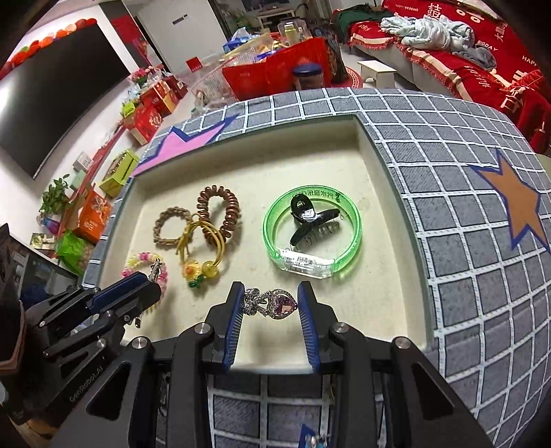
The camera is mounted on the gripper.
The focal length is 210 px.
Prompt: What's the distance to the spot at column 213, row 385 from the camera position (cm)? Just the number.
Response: 12.9

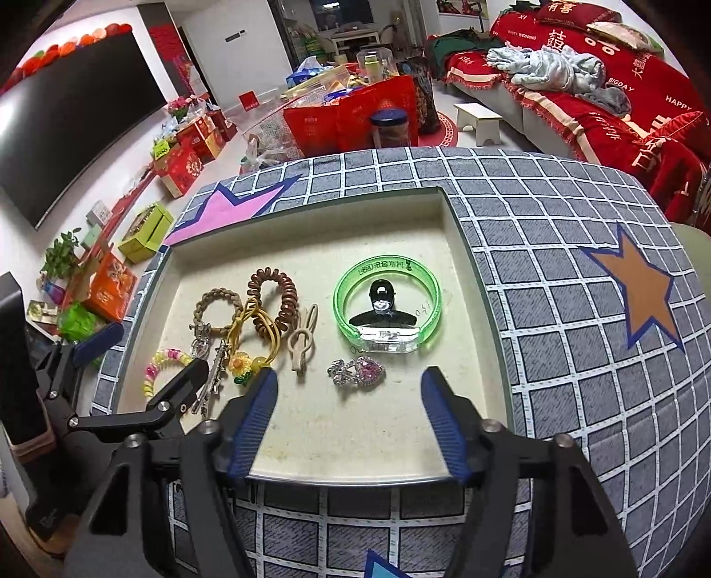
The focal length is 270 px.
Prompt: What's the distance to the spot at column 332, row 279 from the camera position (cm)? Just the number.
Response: 21.8

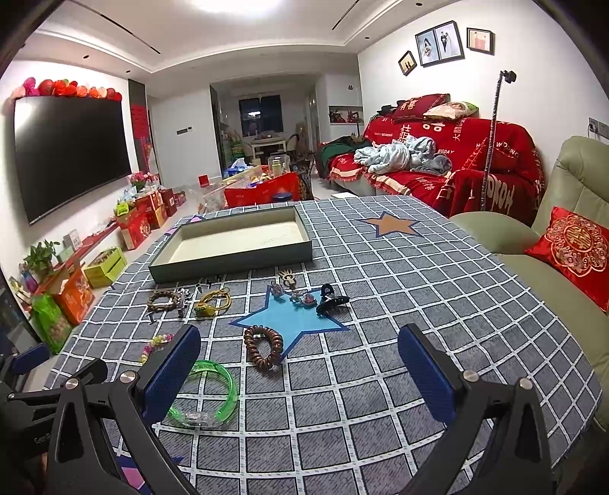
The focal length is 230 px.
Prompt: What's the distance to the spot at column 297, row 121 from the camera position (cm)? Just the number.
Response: 523.3

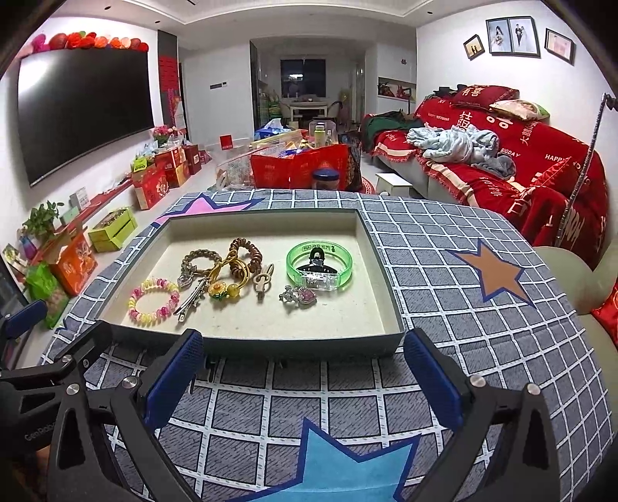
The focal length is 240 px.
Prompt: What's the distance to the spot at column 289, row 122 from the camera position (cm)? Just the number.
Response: 481.1

